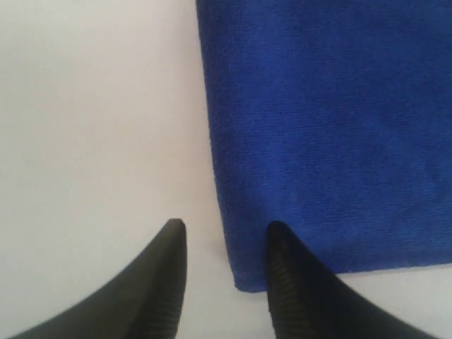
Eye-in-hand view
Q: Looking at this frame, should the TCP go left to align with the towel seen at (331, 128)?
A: No
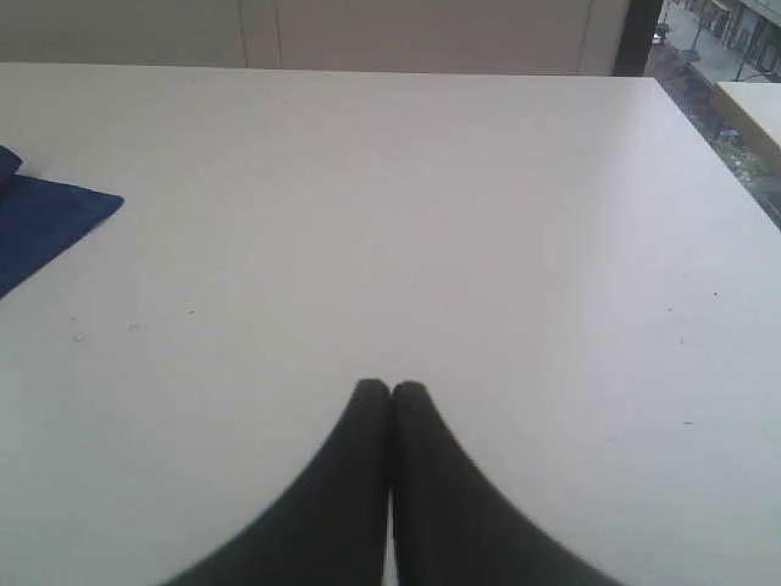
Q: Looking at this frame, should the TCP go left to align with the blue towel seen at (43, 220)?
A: Yes
